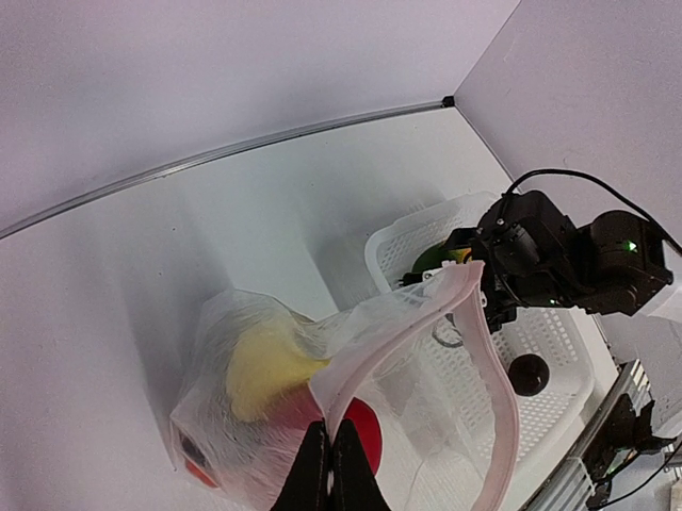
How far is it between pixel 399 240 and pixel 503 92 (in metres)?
0.46

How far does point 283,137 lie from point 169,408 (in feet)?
1.43

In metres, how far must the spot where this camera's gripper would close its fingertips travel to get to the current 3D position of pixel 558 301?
0.29

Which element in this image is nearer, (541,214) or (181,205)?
(541,214)

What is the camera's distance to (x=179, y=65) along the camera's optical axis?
366 mm

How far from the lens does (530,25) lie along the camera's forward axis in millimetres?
537

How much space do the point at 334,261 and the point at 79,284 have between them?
346mm

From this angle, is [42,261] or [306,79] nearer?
[42,261]

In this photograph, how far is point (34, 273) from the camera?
0.37m

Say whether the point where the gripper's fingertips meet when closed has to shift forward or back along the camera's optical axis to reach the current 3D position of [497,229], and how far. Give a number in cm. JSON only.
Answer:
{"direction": "forward", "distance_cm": 19.7}

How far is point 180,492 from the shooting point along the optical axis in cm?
32.1

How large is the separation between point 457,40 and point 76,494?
914 millimetres

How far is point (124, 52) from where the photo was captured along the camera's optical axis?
30.7cm

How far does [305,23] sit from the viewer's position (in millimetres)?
404

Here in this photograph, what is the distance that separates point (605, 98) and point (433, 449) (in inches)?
25.22

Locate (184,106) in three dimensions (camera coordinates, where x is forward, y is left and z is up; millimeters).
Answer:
(428, 193, 188)

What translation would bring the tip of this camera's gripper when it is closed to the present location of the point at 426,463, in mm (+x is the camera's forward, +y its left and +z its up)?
(291, -119, -212)

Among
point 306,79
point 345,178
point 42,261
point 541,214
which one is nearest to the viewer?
point 541,214

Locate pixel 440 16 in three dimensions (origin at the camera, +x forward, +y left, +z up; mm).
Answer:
(495, -181, 384)

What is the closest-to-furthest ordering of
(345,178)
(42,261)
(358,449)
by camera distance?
(358,449)
(42,261)
(345,178)

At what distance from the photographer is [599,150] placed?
1.735ft

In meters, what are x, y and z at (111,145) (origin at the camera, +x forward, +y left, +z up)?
(0.407, 0.291, 0.138)

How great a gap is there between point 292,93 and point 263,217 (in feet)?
0.65

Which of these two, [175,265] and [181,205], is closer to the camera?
[175,265]

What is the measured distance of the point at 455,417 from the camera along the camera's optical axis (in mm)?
418

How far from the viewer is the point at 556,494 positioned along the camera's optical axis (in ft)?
1.37

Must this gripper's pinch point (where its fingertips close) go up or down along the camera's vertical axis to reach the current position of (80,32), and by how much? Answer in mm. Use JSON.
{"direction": "up", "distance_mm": 266}
